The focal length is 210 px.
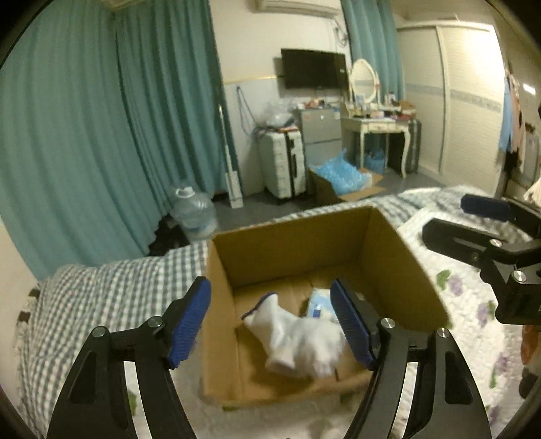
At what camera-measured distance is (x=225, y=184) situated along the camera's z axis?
200.5 centimetres

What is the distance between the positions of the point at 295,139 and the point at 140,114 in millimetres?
1388

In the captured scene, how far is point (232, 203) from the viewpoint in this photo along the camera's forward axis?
1921 millimetres

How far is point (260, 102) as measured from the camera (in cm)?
165.8

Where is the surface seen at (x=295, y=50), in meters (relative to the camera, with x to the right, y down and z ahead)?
(0.252, -1.614, 1.391)

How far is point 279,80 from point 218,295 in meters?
1.98

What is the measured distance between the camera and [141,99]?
1343 mm

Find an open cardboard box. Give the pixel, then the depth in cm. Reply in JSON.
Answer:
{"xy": [389, 250], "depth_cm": 21.2}

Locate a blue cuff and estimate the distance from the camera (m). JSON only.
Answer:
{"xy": [262, 303], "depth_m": 0.215}

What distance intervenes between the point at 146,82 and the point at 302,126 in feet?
4.75

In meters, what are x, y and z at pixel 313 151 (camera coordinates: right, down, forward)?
(0.383, -0.624, 1.635)

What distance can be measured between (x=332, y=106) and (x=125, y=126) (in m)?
1.85

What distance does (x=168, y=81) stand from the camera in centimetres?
136.1

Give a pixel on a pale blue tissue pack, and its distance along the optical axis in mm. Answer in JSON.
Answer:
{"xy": [320, 306], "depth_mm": 224}

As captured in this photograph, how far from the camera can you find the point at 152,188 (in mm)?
1728

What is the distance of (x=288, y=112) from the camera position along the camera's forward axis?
60.76 inches

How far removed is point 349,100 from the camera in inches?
68.87

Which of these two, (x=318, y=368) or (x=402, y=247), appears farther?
(x=402, y=247)

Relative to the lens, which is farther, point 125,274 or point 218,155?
point 218,155

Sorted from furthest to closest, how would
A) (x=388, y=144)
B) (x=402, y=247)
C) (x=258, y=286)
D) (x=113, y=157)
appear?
(x=388, y=144), (x=113, y=157), (x=258, y=286), (x=402, y=247)
